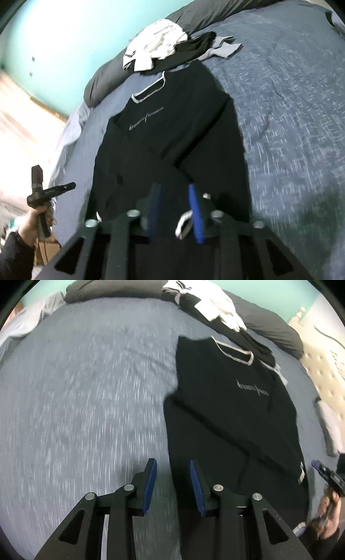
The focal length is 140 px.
Query: Can you tell how far point (99,211) is from the camera? Roughly is fine.
Result: 30 cm
Query: Are the camera and the white-trimmed cuff near (183,224) separated by more than 20 cm? Answer yes or no.
Result: No
Query: Estimate the true distance between the black long-sleeved cotton shirt near (175,136) and the white-trimmed cuff near (183,224). Roughly is fine.
Result: 15 cm
Query: Give the depth of the black long-sleeved cotton shirt near (175,136) relative to the camera. Roughly is fine.
Result: 26 cm
Query: Estimate the distance from the camera to point (279,82). Roughly is fine.
Result: 18 cm
Query: Tell me the distance from the viewpoint to point (220,160). Roughly is fine.
Result: 19 cm
Query: What distance separates point (280,232) from the camera? Roughly is fine.
Result: 9 cm
